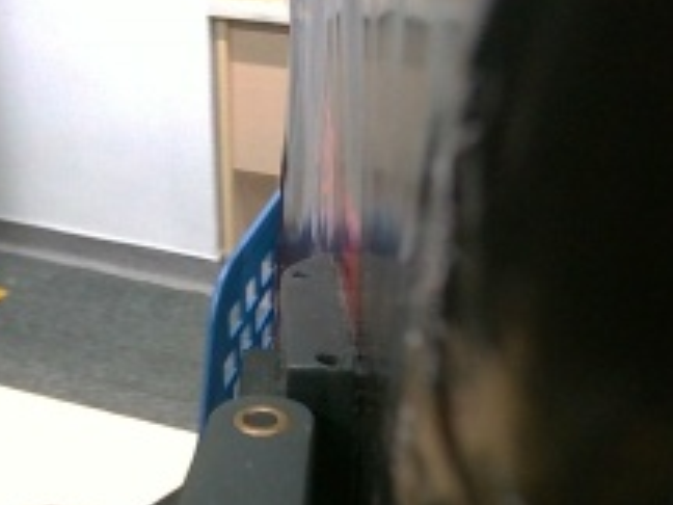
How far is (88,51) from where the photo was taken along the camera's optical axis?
4.881ft

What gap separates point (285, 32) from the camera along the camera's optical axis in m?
1.393

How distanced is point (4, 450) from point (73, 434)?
51 millimetres

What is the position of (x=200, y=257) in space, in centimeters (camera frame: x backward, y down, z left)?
(-171.3, 1.2, 34.8)

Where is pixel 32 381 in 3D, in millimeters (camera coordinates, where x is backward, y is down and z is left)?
(-1403, 278, 652)

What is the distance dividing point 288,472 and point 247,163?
1.544 metres

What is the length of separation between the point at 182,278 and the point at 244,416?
172.6 centimetres

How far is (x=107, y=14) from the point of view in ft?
4.705

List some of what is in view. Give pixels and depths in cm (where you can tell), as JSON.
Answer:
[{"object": "crate wall", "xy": [247, 307], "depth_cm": 25.9}, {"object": "magazine", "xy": [381, 129]}]

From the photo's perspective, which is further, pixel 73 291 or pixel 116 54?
pixel 73 291

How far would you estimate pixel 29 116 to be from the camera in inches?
63.47

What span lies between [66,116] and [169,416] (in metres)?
0.766

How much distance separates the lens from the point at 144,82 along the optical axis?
58.97 inches

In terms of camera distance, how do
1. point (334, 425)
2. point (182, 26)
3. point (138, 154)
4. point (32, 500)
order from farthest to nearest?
point (138, 154), point (182, 26), point (32, 500), point (334, 425)

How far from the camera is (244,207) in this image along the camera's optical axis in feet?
5.615

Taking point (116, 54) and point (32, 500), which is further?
point (116, 54)

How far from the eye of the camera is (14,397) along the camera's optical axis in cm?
54.4

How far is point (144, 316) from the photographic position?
1619 mm
